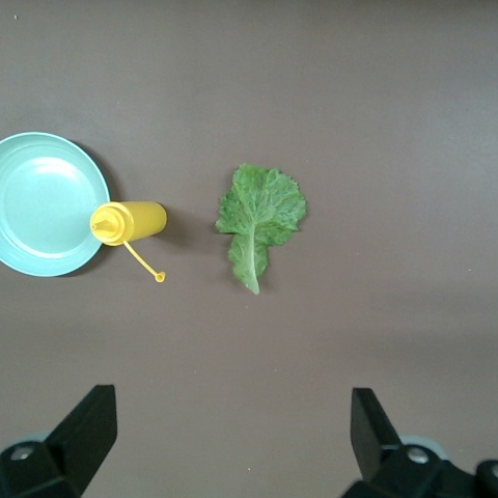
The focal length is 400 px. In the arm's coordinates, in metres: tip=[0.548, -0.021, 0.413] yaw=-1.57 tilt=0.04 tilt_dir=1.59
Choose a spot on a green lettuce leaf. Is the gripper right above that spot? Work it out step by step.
Green lettuce leaf: at (263, 210)
Spot straight below the gripper: (265, 260)
Error right in the image ≈ -0.003 m
Error up in the image ≈ 0.069 m
Image right, in the arm's axes = (cos(yaw), sin(yaw)) = (cos(-1.57), sin(-1.57)) = (0.001, -1.000)
Image up, in the arm's axes = (-sin(yaw), cos(yaw)) = (1.000, 0.001)
Move = error right × image right + error up × image up = -0.003 × (0.001, -1.000) + 0.069 × (1.000, 0.001) = (0.069, 0.003) m
New position = tip + move = (0.548, -0.021) + (0.069, 0.003) = (0.617, -0.018) m
Length of the move = √(0.069² + 0.003²) = 0.069 m
Lined up (within 0.02 m)? 0.069 ≥ 0.02, so no
